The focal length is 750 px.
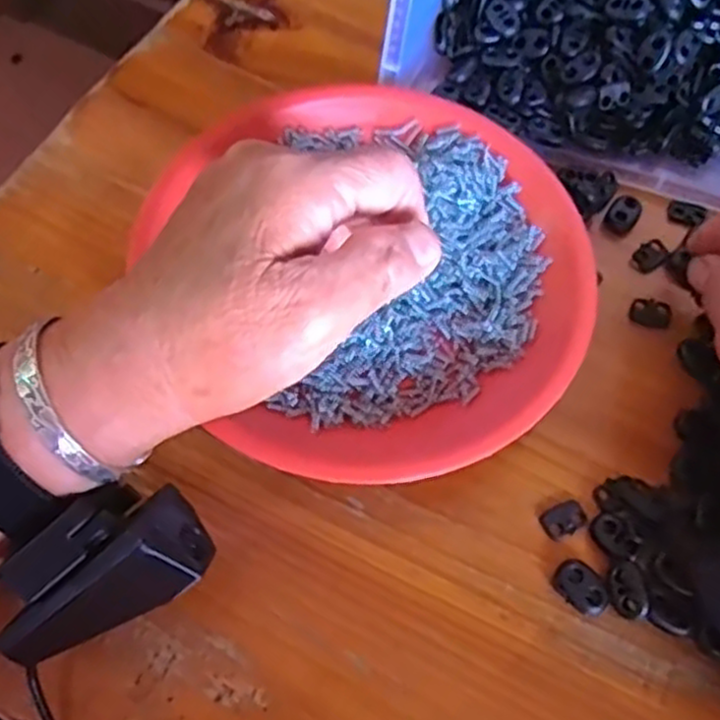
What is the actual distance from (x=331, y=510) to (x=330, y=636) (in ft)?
0.16

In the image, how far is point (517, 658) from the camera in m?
0.28

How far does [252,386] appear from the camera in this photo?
0.21 m

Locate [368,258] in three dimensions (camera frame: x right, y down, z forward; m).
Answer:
(0.002, -0.030, 0.217)

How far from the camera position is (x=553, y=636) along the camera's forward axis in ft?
0.93

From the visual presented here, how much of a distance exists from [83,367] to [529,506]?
18.3 centimetres

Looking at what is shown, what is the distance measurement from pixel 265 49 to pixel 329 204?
23.6cm

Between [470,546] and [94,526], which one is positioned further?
[470,546]

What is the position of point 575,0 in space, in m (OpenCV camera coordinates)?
(0.111, -0.185, 0.385)

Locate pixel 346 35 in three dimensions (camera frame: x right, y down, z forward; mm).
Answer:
(-7, -181, 417)

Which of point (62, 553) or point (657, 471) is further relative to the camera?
point (657, 471)

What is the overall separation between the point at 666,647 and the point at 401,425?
13.2 cm

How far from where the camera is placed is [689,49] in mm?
378

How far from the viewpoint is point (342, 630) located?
0.28 meters

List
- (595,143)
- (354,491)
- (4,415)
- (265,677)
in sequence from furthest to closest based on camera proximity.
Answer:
1. (595,143)
2. (354,491)
3. (265,677)
4. (4,415)

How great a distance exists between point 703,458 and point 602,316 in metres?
0.08

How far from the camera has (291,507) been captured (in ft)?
0.99

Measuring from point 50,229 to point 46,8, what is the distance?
4.586 feet

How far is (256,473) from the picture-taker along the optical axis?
0.30m

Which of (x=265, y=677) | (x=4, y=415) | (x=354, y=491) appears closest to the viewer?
(x=4, y=415)

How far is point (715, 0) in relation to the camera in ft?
1.25

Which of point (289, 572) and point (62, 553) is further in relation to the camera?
point (289, 572)

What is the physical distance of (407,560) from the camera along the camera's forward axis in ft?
0.97
